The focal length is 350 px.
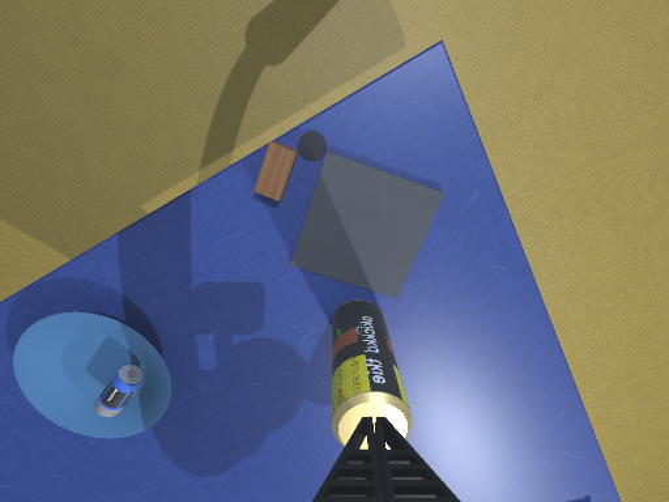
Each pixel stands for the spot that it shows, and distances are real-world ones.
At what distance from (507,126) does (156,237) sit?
1111 millimetres

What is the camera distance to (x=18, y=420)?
1.279 ft

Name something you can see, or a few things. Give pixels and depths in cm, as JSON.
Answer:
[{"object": "block", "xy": [276, 170], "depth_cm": 28.1}, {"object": "tile", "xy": [365, 225], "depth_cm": 31.4}, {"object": "plate", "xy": [82, 368], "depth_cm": 36.3}, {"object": "can", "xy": [365, 373], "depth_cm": 23.8}, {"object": "battery", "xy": [119, 390], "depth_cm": 33.8}, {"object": "coin", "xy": [312, 145], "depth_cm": 29.4}]

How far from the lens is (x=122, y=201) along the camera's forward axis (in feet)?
3.796

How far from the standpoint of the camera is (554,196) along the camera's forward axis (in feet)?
3.826

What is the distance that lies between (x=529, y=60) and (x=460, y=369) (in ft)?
3.447

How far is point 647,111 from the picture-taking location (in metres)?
1.081

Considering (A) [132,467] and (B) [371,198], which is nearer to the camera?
(B) [371,198]

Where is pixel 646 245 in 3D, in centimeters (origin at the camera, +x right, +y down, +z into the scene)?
(109.8, -2.1, 122.7)

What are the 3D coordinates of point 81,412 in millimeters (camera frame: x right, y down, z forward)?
(-270, 172, 372)

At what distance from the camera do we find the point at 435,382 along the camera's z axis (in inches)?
14.90

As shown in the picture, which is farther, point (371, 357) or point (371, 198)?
point (371, 198)

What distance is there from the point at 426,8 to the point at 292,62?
409 mm

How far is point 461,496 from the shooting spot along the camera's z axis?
437mm

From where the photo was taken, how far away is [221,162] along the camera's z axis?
44.04 inches

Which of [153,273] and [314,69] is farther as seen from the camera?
[314,69]

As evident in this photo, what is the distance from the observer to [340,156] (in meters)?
0.294

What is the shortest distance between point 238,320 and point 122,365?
0.439 feet
